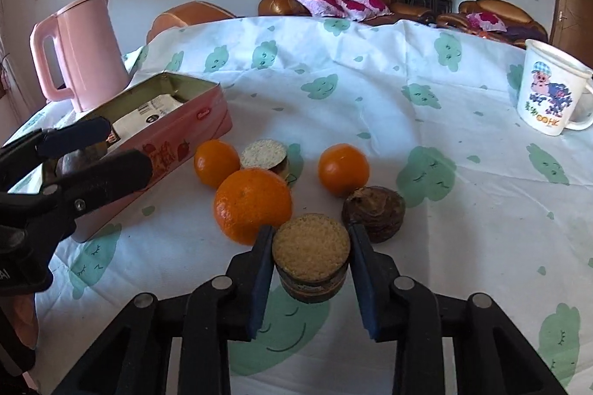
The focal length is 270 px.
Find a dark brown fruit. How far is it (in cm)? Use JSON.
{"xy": [377, 208], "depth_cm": 14.6}
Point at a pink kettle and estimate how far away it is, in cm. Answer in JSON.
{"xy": [101, 53], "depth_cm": 34.4}
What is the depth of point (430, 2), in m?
3.047
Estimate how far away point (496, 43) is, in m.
0.313
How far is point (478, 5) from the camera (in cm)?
265.5
